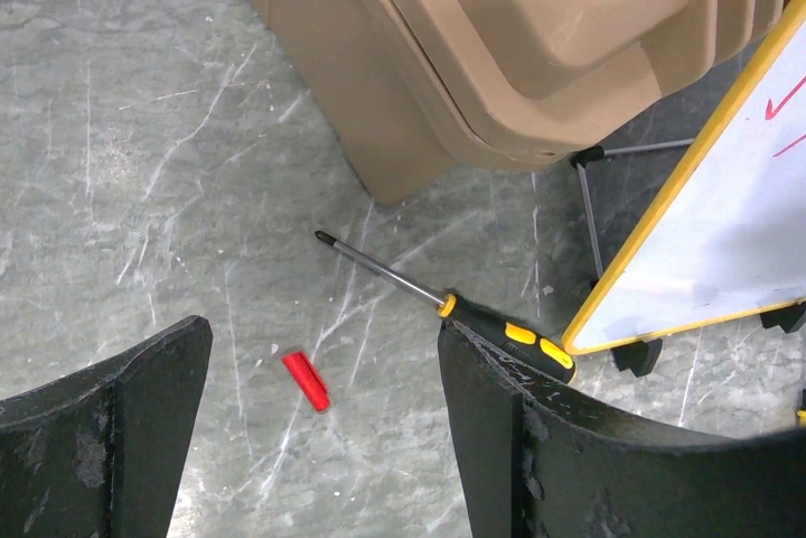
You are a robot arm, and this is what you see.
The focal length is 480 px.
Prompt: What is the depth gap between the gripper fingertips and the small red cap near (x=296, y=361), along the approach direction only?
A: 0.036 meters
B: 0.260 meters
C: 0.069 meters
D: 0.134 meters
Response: C

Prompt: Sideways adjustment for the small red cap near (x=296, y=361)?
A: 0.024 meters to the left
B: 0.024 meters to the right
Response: A

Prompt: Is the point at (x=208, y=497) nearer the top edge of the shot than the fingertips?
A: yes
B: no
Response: B

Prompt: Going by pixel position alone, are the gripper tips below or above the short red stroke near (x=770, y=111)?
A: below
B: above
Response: A

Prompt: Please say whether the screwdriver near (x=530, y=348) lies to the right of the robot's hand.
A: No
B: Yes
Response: B

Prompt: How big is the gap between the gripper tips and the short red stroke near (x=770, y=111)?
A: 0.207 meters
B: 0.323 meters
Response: A

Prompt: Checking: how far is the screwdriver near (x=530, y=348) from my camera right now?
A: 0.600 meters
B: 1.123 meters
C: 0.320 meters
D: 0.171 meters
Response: C

